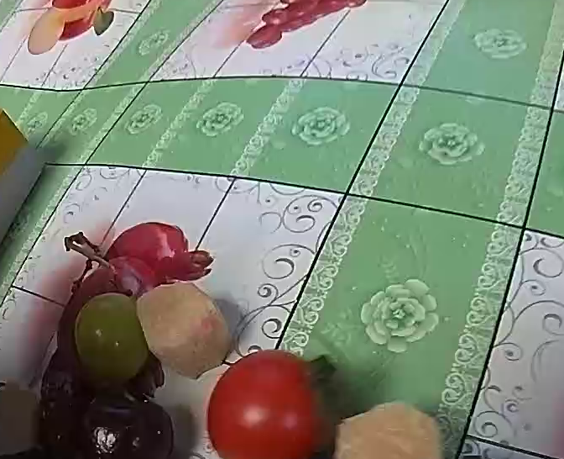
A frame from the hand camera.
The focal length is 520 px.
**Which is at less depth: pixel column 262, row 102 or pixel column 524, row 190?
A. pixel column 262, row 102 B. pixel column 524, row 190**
B

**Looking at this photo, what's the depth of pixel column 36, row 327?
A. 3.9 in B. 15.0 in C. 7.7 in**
C

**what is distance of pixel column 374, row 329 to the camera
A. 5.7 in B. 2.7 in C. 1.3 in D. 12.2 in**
A

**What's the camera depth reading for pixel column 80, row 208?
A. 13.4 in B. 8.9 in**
B

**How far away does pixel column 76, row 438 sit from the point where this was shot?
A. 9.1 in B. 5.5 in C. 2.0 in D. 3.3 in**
B

